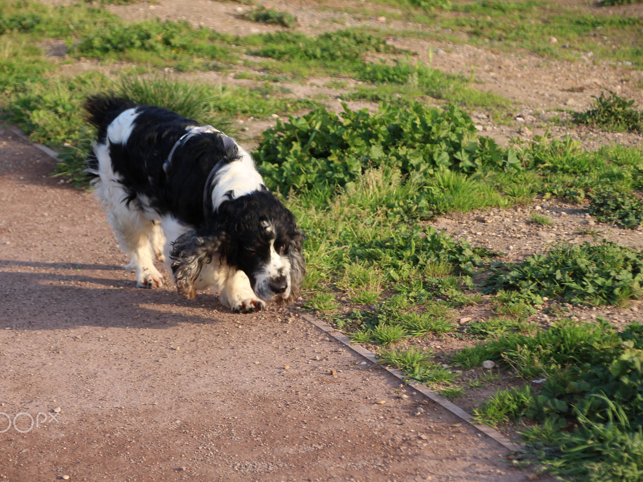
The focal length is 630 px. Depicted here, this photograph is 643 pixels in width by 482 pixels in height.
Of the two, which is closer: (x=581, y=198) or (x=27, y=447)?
(x=27, y=447)

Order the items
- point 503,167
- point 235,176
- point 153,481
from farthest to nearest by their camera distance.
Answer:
point 503,167 → point 235,176 → point 153,481

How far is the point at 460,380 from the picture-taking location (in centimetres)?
388

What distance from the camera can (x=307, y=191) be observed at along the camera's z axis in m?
6.72

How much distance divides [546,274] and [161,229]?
326 cm

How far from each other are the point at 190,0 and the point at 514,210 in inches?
479

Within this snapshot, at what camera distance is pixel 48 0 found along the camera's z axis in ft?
49.9

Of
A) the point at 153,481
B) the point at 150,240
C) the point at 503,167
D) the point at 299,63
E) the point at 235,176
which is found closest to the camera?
the point at 153,481

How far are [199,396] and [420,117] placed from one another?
4.59 metres

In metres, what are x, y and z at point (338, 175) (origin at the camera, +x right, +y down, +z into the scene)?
(0.18, -0.71, 6.74)

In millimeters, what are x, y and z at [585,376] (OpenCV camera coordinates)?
(1434, 737, 3431)

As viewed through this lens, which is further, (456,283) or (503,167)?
(503,167)

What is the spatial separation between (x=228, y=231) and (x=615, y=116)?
6764mm

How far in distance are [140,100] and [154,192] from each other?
3.43m

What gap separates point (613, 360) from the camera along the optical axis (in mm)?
3414

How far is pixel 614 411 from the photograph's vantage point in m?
3.15

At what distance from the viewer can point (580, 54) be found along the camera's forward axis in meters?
13.7

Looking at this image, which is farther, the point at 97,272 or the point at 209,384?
the point at 97,272

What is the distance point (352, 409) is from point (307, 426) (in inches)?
11.7

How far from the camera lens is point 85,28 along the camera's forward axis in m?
12.9

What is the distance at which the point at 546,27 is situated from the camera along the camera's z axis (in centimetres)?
1623

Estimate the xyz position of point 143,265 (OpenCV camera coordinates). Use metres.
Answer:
(-1.58, 0.22, 5.52)

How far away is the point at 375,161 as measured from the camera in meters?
6.93
